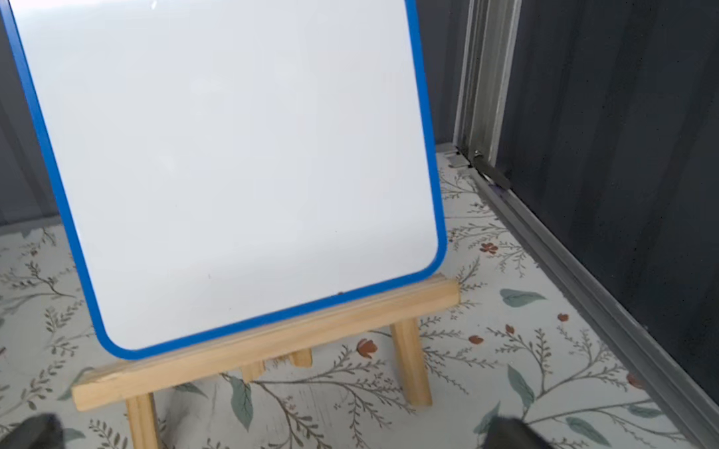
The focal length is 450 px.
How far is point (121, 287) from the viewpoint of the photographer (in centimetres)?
22.8

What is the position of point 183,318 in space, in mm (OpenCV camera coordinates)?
(-101, 49, 243)

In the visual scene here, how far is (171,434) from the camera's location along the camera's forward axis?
302mm

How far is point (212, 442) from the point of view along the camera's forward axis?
0.991 feet

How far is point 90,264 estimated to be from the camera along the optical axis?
220 millimetres

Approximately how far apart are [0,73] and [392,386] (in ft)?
1.507

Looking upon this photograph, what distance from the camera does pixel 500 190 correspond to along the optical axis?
1.789 ft

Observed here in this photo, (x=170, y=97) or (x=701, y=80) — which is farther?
(x=701, y=80)

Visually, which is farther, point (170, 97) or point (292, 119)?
point (292, 119)

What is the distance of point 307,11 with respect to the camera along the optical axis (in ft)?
0.749

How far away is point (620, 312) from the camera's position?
423mm

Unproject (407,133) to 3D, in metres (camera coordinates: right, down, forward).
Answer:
(0.025, -0.049, 0.262)

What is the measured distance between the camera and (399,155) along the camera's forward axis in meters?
0.263

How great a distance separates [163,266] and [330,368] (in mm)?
164

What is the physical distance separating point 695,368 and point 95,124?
433 mm

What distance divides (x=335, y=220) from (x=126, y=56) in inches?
5.46

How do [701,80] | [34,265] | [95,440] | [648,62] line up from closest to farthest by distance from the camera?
1. [95,440]
2. [701,80]
3. [648,62]
4. [34,265]

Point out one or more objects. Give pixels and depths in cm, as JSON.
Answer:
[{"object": "whiteboard", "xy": [209, 72], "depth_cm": 21.9}]
